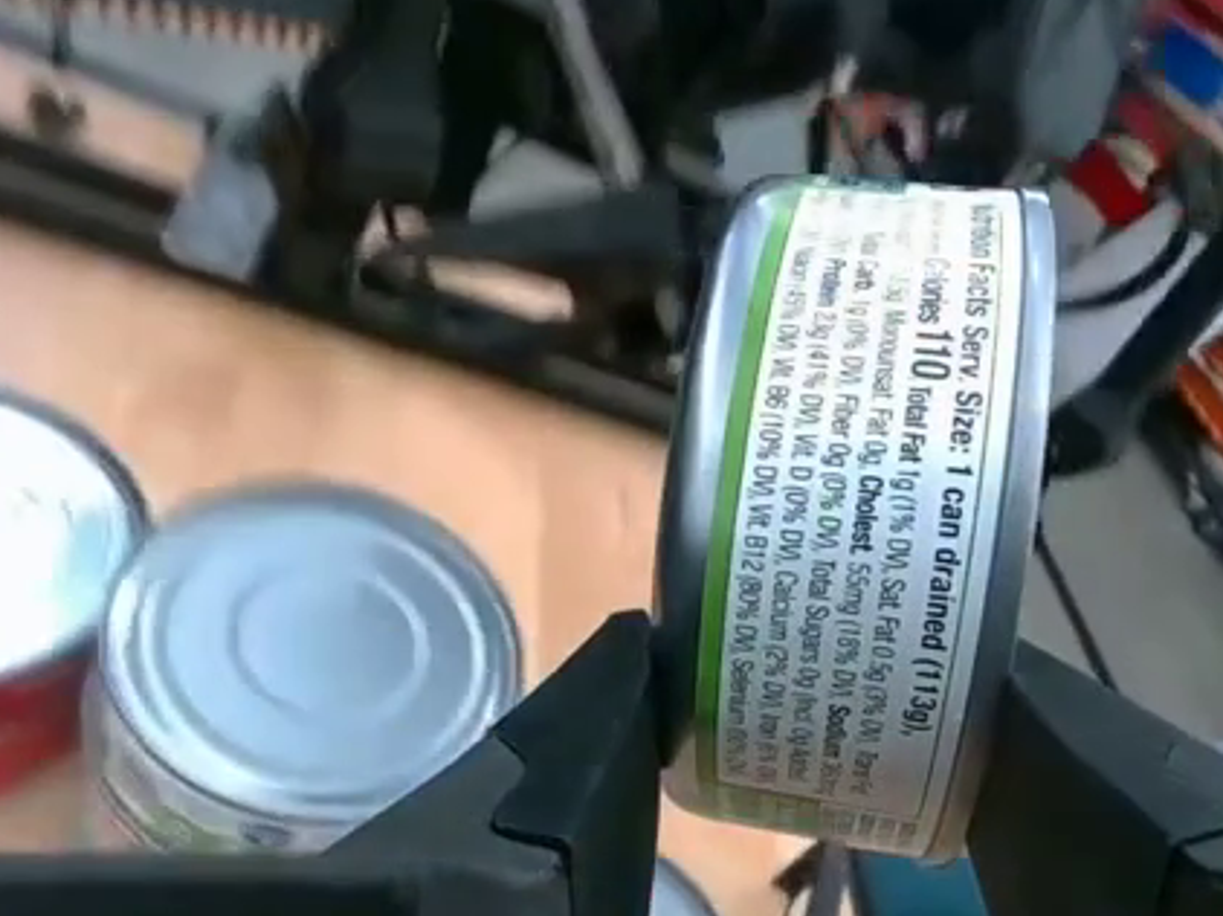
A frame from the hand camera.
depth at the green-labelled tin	9cm
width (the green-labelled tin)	3cm
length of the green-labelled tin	7cm
